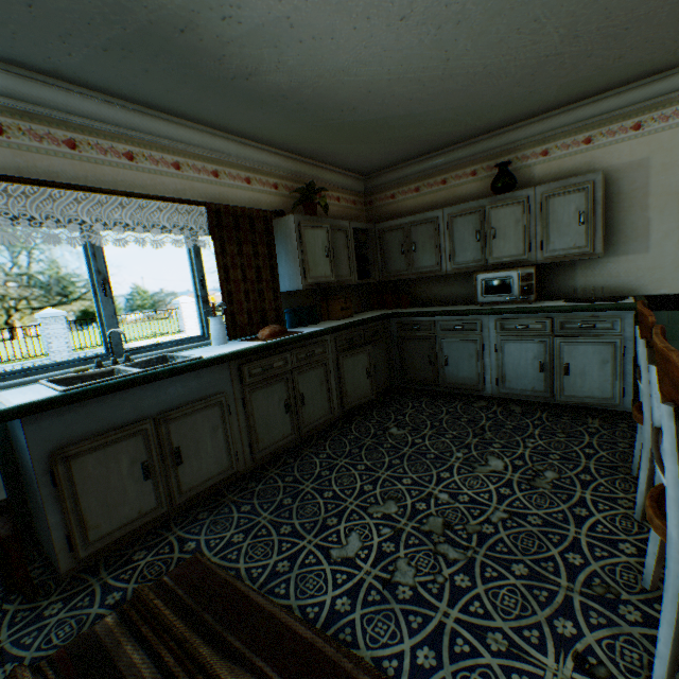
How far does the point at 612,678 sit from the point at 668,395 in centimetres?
112

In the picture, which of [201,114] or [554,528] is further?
[201,114]

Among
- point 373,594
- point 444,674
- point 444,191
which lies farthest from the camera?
point 444,191

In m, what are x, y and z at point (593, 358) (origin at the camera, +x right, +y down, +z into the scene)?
(2.55, 0.19, 3.41)

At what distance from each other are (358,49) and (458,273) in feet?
10.1

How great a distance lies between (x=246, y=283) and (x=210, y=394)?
141 centimetres

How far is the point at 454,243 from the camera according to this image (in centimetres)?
436

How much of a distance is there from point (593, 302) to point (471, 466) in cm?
219

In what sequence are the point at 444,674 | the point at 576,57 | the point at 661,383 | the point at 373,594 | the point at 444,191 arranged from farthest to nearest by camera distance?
the point at 444,191 → the point at 576,57 → the point at 373,594 → the point at 444,674 → the point at 661,383

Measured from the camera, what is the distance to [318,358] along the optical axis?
11.9 ft

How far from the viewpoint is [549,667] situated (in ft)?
4.38

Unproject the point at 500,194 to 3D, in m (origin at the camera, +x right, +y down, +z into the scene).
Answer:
(1.92, -1.73, 4.05)

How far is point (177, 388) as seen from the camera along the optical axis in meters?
2.50

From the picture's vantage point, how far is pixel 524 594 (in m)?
1.64

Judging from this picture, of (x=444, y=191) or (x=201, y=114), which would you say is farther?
(x=444, y=191)

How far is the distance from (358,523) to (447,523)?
57 centimetres

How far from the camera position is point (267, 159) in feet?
12.9

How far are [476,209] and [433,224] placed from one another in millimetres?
568

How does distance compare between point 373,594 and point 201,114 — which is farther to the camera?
point 201,114

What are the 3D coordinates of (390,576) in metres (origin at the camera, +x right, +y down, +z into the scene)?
(0.28, 1.27, 1.83)

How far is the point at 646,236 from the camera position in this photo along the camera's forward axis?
3543 millimetres

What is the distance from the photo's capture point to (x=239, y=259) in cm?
359

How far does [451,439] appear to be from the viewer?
3266mm
